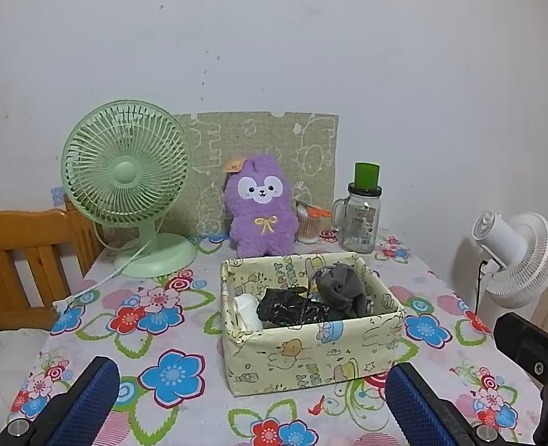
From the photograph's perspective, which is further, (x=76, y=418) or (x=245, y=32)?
(x=245, y=32)

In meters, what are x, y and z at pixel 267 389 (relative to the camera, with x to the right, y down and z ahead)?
(-0.005, 0.182, 0.319)

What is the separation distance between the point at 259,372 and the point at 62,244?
0.648 metres

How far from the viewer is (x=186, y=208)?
2.366ft

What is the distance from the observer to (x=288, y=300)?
0.355 metres

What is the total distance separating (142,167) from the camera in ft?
1.502

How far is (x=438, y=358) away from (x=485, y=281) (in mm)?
529

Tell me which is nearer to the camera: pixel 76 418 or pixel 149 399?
pixel 76 418

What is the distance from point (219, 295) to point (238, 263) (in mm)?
122

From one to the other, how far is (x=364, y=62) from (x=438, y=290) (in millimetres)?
522

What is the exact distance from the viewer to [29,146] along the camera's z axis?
0.587 meters

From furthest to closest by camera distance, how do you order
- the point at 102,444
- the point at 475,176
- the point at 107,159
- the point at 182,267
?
1. the point at 475,176
2. the point at 182,267
3. the point at 107,159
4. the point at 102,444

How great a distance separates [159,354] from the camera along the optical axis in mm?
377

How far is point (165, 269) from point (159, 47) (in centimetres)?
47.1

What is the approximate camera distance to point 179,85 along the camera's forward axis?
2.049ft

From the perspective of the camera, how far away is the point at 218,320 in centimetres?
45.3

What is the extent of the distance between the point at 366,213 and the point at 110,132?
501 millimetres

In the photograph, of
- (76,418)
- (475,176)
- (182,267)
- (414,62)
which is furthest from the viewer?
(475,176)

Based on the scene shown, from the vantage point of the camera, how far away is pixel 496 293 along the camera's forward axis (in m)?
0.718

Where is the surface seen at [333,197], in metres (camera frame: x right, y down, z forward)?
(0.144, -0.064, 0.771)

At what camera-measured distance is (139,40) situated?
1.863 ft

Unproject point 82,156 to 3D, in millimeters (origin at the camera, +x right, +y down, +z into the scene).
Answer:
(-294, -114, 429)
